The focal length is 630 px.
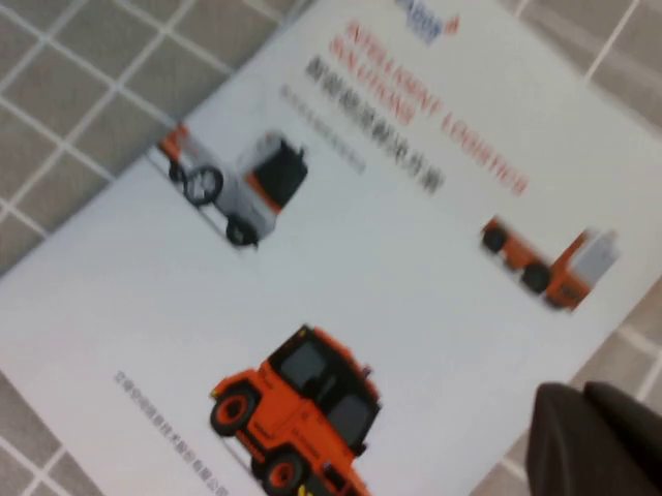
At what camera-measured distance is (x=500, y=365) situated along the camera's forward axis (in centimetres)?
27.7

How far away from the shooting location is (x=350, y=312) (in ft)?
0.93

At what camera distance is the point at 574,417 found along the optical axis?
9.9 centimetres

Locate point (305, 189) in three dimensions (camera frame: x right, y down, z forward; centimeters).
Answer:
(-1.1, -3.4, 29.8)

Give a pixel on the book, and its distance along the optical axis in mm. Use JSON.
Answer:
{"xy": [372, 269], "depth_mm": 288}

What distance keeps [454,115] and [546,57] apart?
0.188 feet

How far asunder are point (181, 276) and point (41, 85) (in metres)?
0.13

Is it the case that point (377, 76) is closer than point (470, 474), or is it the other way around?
point (470, 474)

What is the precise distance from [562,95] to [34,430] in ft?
0.94

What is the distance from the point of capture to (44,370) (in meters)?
0.27

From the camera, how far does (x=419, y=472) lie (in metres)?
0.26

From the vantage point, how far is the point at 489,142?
0.30 m

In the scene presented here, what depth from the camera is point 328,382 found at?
0.27 meters

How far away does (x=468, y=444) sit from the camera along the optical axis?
267mm

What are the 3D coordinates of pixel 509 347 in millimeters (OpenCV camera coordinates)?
(80, 38, 279)

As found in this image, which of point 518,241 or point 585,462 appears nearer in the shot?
point 585,462

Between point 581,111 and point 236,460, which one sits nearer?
point 236,460

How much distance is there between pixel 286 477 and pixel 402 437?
0.05m
